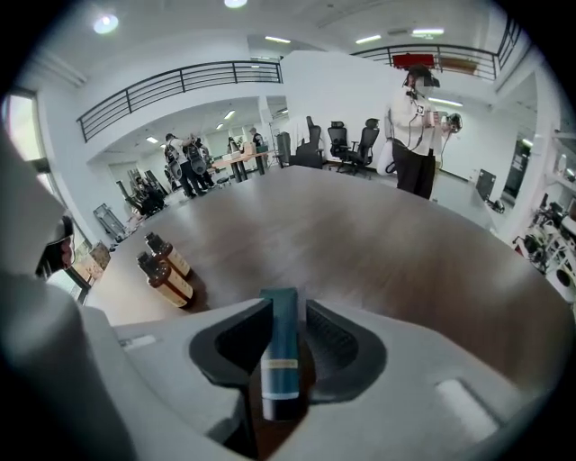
**What's the camera's distance to the bottles at (169, 283)?**
About 11.5 cm

**Is the camera closer to point (256, 213) than to point (404, 270)? Answer yes or no.**
No

**Camera distance of point (289, 227)?**
About 22.0 cm

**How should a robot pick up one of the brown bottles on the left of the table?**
Close the fingers gently around the sides of its body and lift it without knocking the bottle next to it.

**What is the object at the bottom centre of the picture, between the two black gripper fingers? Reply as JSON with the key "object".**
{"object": "dark teal tube with a black cap"}

**Depth to point (374, 224), please.**
About 19.7 cm

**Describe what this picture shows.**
A wide-angle gripper view of a brown tabletop in a bright, white-walled workspace, with small containers on the table and office chairs and a person wearing a headset beyond it.

